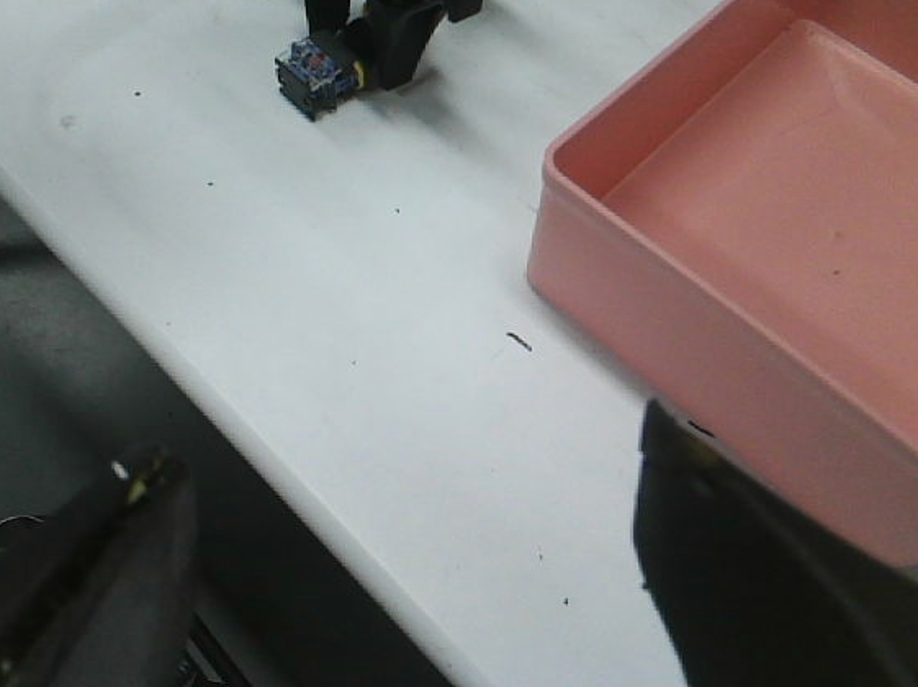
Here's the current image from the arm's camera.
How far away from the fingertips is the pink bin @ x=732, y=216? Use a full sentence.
The Euclidean distance from the gripper fingertips to the pink bin is 396 mm.
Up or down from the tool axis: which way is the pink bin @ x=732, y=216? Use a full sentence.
For pointing at the pink bin @ x=732, y=216, the required vertical shift in the gripper frame is down.
